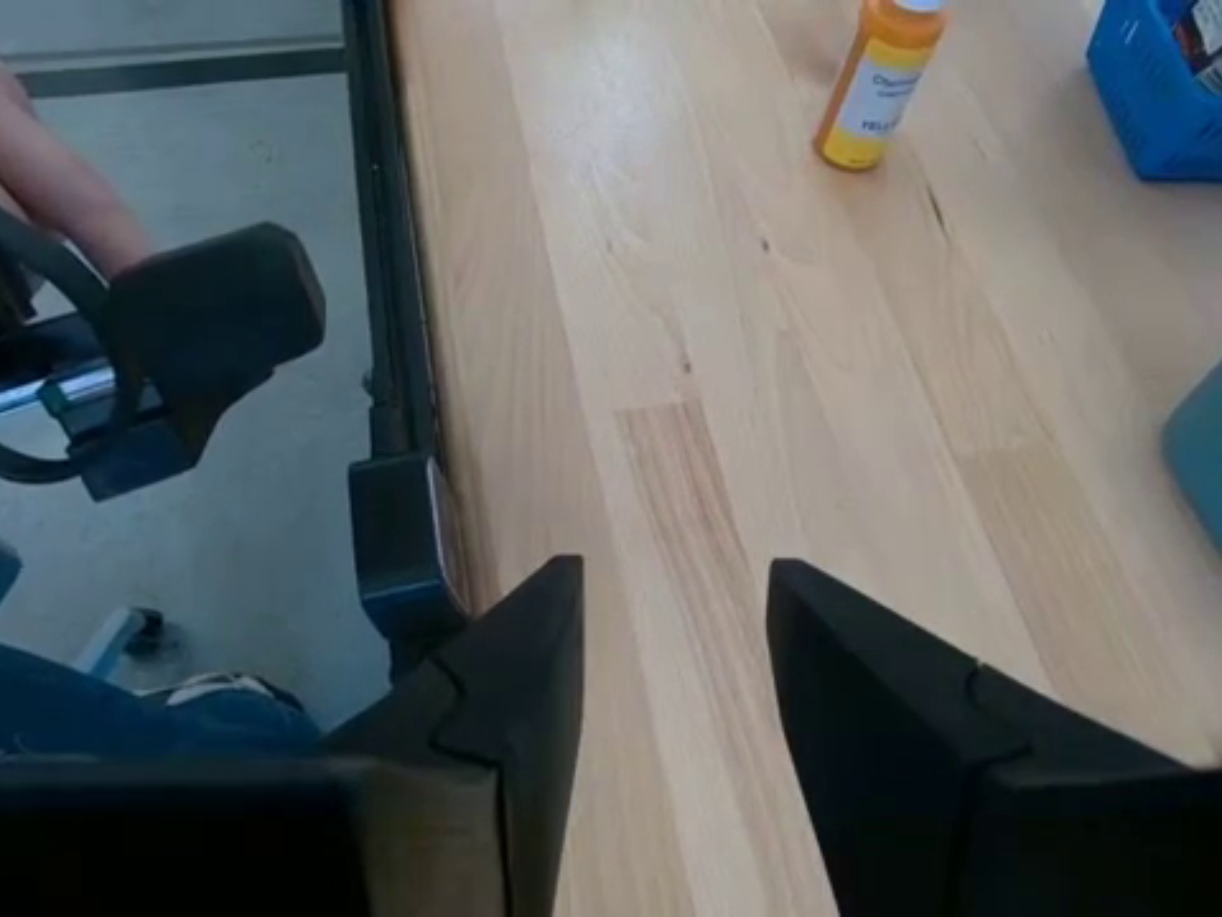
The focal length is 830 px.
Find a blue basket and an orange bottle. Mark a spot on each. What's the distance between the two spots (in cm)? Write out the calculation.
Blue basket: pixel (1197, 136), depth ≈ 36.7 cm
Orange bottle: pixel (874, 110), depth ≈ 36.2 cm
Gap across the image ≈ 14.7 cm
Depth gap = 36.7 - 36.2 = 0.5 cm
Straight-line distance = √(gap across the image² + depth gap²) = √(14.7² + 0.5²) = 14.7 cm
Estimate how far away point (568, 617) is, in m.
0.086
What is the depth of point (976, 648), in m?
0.293
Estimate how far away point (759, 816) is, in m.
0.264
